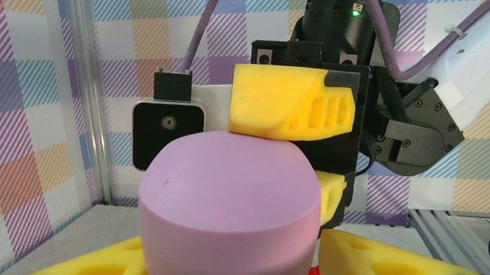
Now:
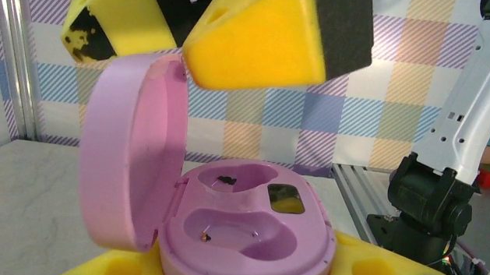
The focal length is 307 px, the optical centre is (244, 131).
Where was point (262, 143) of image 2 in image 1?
hidden
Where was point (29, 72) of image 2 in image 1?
[105, 140]
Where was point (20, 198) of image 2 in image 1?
hidden
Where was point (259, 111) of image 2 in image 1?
hidden
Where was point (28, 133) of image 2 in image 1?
[105, 197]
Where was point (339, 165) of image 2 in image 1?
[416, 211]
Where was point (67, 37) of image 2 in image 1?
moved
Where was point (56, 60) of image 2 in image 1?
[127, 129]
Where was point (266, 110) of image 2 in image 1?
hidden
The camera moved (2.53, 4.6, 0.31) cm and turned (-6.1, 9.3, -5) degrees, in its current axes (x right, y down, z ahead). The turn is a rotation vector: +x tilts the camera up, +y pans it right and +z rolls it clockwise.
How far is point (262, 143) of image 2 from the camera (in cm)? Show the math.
In image 1: hidden, so can't triangulate
Estimated depth ≈ 72.8 cm
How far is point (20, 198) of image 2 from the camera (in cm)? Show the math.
In image 1: hidden, so can't triangulate
Estimated depth ≈ 47.7 cm
